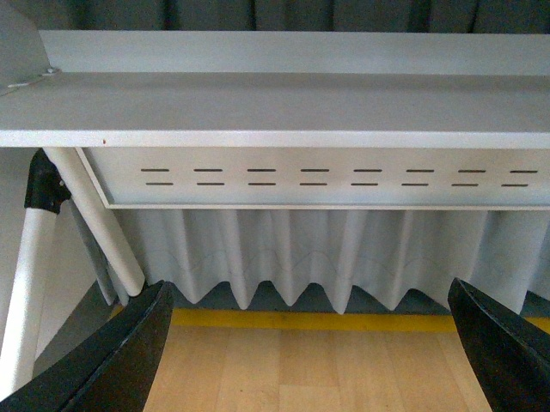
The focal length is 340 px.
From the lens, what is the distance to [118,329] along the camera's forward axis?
7.6cm

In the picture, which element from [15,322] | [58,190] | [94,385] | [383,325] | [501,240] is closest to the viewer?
[94,385]

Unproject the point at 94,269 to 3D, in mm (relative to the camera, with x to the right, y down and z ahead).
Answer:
(-380, 123, 720)

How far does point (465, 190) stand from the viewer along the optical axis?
0.576 metres

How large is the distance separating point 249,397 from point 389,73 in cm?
63.3

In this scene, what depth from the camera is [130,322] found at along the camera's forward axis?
78mm

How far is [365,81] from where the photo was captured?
0.494 metres

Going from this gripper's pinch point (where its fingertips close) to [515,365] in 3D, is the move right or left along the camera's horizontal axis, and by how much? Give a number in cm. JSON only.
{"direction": "right", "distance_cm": 4.4}

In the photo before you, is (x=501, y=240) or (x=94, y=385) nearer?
(x=94, y=385)

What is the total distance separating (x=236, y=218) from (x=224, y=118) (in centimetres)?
28.6

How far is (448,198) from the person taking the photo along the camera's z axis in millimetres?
592

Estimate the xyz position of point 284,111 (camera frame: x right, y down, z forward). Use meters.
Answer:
(0.012, -0.121, 0.415)

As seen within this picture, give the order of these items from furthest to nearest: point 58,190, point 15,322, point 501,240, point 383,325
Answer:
point 383,325 > point 501,240 > point 58,190 > point 15,322

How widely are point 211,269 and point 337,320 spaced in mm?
325

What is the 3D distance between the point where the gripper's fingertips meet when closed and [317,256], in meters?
0.642

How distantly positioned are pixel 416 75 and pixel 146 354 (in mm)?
547

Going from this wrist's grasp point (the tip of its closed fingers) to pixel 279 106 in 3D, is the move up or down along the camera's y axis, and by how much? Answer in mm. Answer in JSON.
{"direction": "up", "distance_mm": 151}

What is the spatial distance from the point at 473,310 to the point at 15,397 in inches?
3.95

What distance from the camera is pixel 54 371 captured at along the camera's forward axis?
0.064m

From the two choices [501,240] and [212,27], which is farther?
[501,240]

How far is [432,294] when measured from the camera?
0.740 meters

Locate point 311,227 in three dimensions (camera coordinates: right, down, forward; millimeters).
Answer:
(74, 32, 695)

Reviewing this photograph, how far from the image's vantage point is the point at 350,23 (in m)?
0.519

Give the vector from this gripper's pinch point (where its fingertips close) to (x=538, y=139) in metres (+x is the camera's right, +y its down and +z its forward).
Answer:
(0.285, -0.101, 0.277)

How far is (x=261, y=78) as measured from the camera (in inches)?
19.99

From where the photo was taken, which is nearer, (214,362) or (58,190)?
(58,190)

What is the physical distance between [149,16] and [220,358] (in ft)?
2.157
